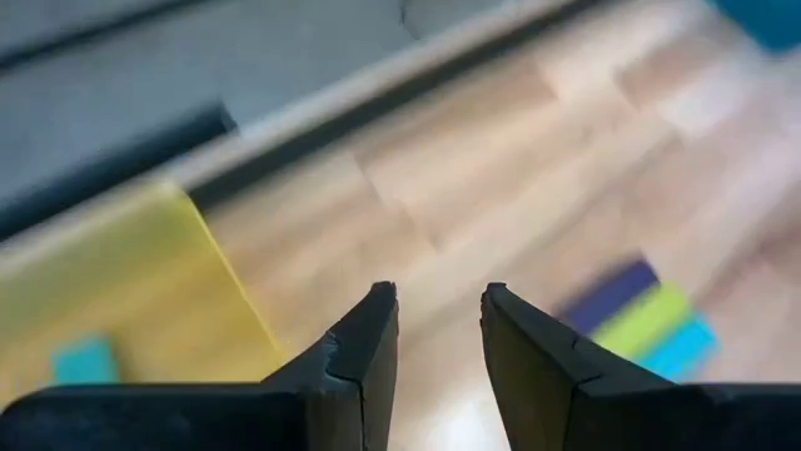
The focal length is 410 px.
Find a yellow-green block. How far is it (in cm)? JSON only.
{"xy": [630, 333], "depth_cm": 25.7}
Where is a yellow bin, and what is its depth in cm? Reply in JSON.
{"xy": [132, 282], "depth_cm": 23.7}
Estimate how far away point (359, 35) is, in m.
1.353
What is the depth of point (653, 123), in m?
0.330
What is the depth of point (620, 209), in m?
0.301
